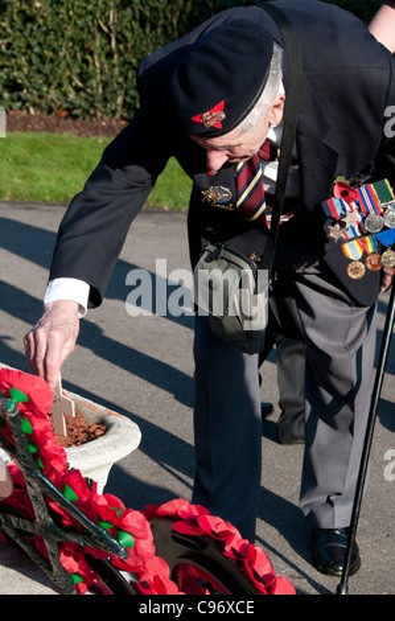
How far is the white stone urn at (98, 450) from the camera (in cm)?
243.9
